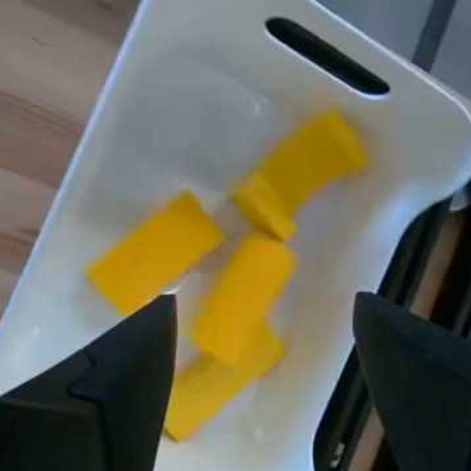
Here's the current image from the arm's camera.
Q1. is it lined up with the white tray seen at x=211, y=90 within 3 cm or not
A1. No

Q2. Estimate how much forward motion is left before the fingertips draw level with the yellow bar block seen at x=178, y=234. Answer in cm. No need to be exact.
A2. 10 cm

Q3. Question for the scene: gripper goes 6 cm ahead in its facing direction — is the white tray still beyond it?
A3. Yes

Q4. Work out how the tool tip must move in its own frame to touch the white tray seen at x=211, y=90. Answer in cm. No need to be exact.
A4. Left by 2 cm / up by 5 cm / forward by 13 cm

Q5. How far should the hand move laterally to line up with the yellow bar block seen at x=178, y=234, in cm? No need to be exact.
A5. Left by 3 cm

